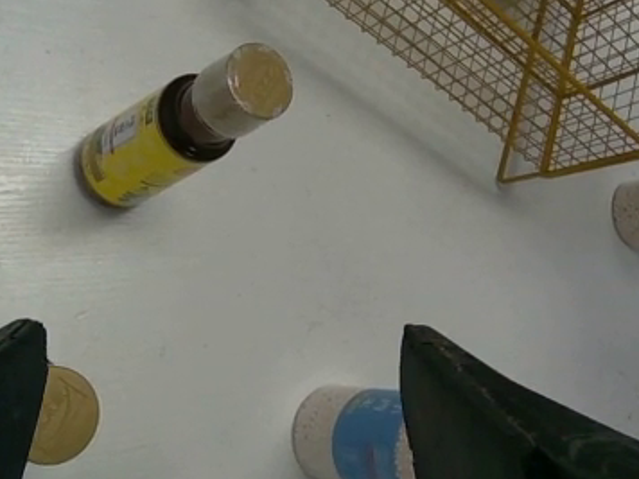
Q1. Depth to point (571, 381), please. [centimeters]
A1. 57.3

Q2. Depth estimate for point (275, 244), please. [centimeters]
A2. 42.5

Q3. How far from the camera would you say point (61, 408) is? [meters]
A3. 0.194

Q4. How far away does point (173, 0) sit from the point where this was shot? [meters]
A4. 0.405

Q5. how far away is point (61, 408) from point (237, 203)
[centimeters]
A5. 23.1

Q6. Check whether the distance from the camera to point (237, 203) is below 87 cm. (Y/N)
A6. Y

